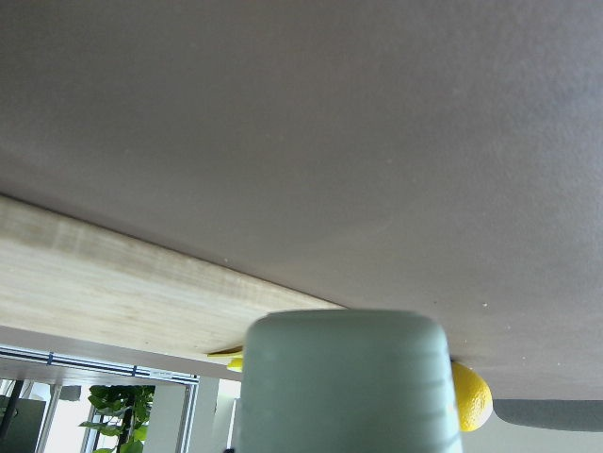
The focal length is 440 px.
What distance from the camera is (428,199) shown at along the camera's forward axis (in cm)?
14.8

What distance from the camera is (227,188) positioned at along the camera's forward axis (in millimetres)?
151

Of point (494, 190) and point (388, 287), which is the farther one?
point (388, 287)

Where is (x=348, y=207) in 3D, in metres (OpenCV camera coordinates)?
(0.016, -0.006, 0.157)

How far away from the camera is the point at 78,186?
0.157 meters

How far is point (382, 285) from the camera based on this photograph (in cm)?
23.8

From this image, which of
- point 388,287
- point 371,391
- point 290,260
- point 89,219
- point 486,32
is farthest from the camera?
point 388,287

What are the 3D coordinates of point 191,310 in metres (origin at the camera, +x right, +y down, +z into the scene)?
(-0.065, 0.050, 0.255)

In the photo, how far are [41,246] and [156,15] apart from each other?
0.125 m

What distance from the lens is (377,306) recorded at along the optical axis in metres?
0.278

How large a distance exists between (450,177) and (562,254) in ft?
0.278

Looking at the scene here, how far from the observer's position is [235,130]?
0.394ft

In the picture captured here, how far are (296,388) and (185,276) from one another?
0.330 ft

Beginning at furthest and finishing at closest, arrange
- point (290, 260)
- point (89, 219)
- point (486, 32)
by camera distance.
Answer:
point (290, 260)
point (89, 219)
point (486, 32)

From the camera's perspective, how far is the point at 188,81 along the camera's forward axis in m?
0.104

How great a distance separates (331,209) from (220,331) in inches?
7.24

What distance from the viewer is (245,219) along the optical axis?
0.172 meters

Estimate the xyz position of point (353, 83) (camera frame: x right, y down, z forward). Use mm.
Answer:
(12, -33, 101)

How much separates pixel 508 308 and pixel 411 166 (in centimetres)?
17.3

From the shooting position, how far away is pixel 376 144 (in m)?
0.121

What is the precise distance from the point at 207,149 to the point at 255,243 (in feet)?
0.238

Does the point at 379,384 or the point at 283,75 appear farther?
the point at 379,384
